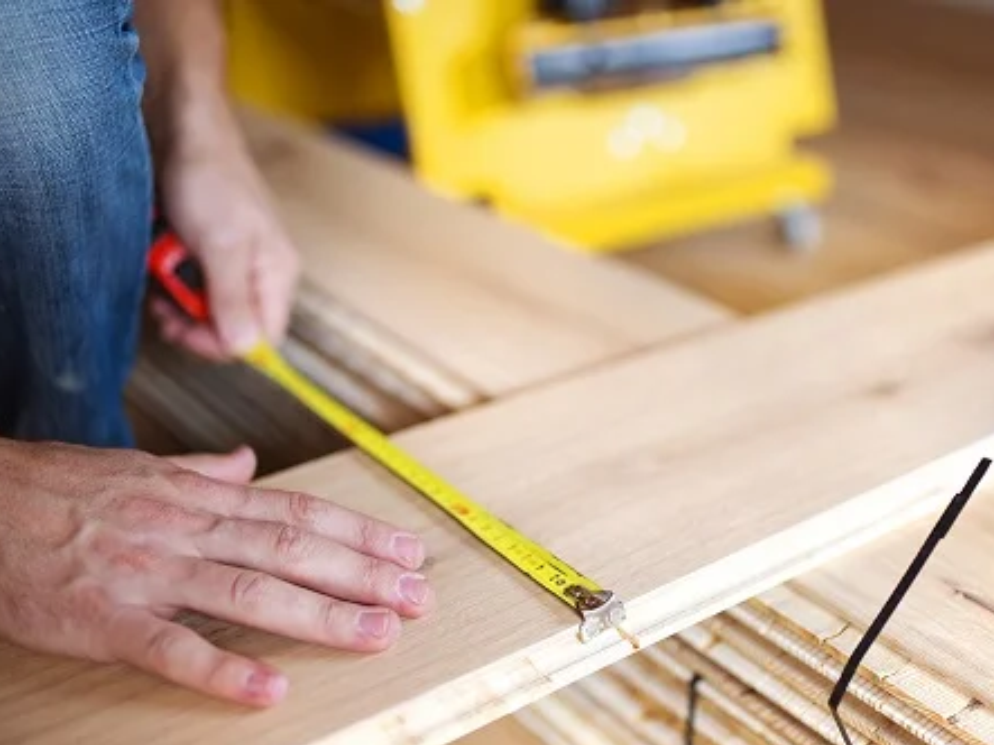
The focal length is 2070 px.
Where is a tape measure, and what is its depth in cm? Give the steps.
Pixel: (393, 458)
Edges: (146, 261), (636, 642)
Apparent span = √((636 − 146)² + (642 − 261)²) = 621 px
Real span ≈ 24.0 cm
Depth = focal length × real span / apparent span = 2070 × 24.0 / 621 = 80.0 cm
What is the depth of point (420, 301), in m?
1.01
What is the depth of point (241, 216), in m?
0.92
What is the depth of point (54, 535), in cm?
69.9
